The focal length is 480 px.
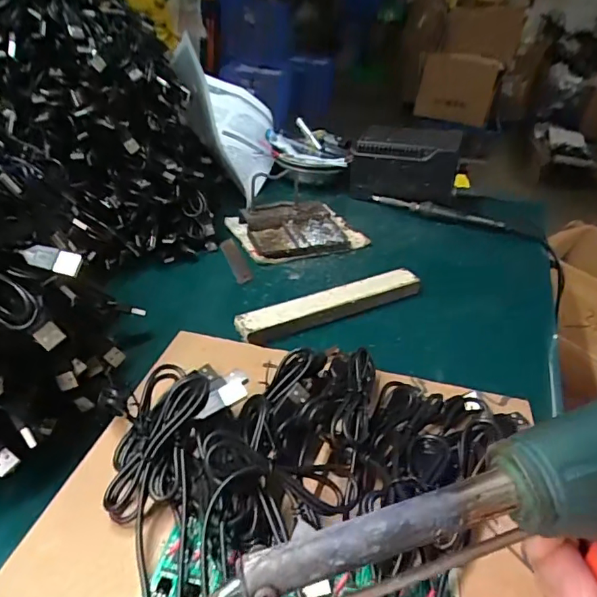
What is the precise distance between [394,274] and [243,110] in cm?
43.5

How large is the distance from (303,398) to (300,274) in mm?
261

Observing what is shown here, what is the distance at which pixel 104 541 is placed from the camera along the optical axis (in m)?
0.23

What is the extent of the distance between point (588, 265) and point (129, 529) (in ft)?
4.23

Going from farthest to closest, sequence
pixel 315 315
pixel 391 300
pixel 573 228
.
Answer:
pixel 573 228, pixel 391 300, pixel 315 315

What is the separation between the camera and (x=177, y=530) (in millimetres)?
239

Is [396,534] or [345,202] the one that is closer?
[396,534]

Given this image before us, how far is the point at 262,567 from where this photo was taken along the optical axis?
0.440ft

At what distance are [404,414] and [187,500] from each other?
140 millimetres

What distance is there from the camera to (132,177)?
19.33 inches

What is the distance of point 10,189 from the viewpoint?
259mm

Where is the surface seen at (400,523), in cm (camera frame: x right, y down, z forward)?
(2.9, 6.4, 13.8)

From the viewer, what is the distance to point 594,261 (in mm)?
1223

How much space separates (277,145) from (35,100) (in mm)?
355

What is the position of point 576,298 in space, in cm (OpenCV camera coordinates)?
(65.2, 0.1, 113.6)

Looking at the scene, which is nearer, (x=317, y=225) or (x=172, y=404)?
(x=172, y=404)

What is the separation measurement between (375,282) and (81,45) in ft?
1.22

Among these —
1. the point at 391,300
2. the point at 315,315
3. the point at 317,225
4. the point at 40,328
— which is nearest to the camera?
the point at 40,328

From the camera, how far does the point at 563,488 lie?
0.14 metres

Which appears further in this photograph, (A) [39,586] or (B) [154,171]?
(B) [154,171]

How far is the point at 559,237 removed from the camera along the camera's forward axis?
1.26 metres

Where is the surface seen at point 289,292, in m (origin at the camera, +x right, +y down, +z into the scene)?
(-0.009, -0.007, 0.506)

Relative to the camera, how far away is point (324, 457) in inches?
11.29
